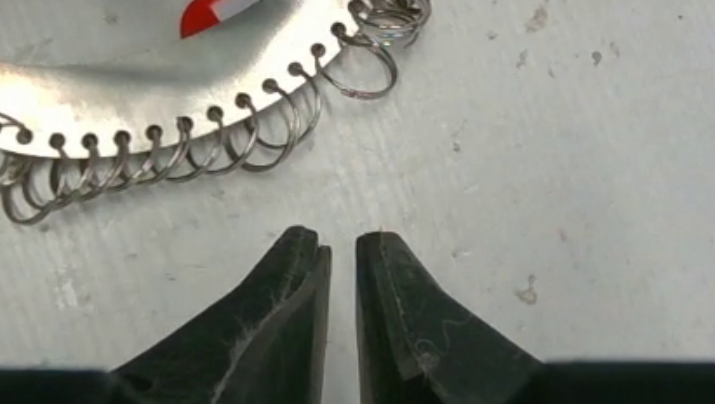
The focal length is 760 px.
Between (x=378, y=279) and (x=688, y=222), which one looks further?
(x=688, y=222)

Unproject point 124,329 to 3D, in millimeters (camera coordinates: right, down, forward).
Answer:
(-60, 33, 198)

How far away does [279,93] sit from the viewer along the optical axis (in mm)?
203

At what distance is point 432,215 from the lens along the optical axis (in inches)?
8.24

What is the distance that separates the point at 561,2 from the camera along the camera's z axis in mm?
218

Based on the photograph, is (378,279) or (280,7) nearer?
(378,279)

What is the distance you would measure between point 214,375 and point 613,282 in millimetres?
161

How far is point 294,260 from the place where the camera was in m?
0.125

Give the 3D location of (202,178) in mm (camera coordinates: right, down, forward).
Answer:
(-42, -6, 203)

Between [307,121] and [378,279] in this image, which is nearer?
[378,279]

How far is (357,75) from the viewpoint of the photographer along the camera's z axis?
0.209 metres

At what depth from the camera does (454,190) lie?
0.210 meters

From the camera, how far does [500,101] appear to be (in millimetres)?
214

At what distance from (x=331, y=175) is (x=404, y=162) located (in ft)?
0.067

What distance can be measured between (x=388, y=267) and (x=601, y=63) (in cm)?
13.0

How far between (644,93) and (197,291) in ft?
0.455

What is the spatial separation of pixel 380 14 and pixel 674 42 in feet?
0.290

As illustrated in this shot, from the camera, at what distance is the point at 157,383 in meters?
0.075

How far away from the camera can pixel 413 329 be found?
0.305 feet

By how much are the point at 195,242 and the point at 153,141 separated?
0.029 m

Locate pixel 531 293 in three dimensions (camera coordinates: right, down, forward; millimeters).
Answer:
(48, 25, 211)
